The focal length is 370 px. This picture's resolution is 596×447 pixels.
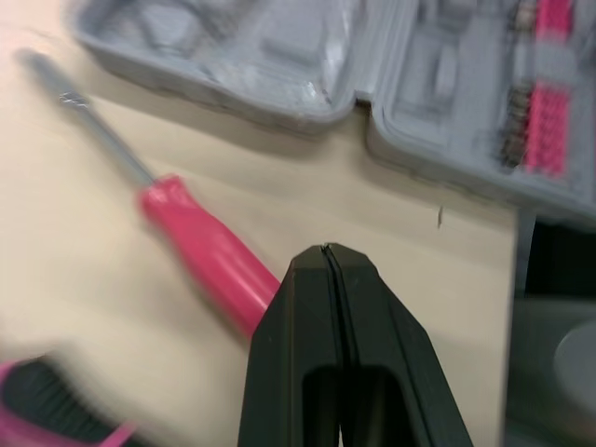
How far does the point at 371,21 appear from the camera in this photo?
16.6cm

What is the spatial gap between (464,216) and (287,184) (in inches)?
2.73

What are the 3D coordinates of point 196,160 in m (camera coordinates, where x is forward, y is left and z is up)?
(0.141, 0.039, 0.024)

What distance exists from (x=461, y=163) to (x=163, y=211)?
0.110 metres

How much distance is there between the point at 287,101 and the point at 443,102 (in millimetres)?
62

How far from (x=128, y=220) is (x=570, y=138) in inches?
6.89

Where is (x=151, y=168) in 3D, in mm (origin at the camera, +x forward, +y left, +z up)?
(139, 56, 21)

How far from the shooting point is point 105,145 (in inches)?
5.55

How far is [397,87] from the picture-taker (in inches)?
6.02

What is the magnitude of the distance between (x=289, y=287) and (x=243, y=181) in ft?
0.248

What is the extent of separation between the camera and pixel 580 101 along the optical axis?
0.152 metres

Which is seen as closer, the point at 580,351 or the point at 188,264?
the point at 188,264

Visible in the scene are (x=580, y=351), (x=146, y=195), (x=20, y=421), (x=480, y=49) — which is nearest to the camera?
(x=20, y=421)

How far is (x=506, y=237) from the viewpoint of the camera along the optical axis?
13.8 cm

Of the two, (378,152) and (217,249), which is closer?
(217,249)

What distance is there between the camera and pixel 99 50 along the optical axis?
0.145 meters

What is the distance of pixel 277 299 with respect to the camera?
7.2 cm

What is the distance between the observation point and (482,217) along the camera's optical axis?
0.140m

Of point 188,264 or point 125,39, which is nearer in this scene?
point 188,264

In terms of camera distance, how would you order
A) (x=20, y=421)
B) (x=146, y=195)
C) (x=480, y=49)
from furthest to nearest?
(x=480, y=49), (x=146, y=195), (x=20, y=421)

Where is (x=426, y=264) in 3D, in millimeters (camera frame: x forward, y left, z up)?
(133, -47, -15)

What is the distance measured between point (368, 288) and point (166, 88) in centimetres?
12.3

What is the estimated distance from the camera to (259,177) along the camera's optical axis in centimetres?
14.1
